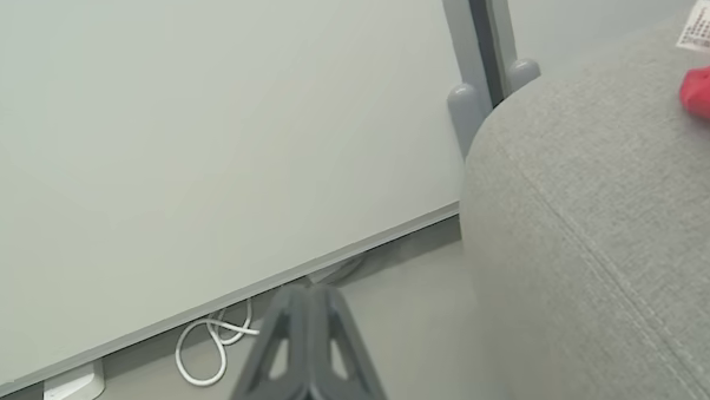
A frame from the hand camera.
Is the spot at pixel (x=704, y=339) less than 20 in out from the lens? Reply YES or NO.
YES
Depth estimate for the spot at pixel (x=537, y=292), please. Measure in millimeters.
Its depth is about 335 mm.
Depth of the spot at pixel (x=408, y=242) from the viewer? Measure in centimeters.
Close to 93.4 cm.
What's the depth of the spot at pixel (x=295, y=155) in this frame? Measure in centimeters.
The spot at pixel (x=295, y=155) sits about 76.2 cm away.
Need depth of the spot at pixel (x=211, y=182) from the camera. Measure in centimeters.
75.7 cm from the camera.
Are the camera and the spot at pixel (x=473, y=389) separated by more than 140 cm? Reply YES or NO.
NO
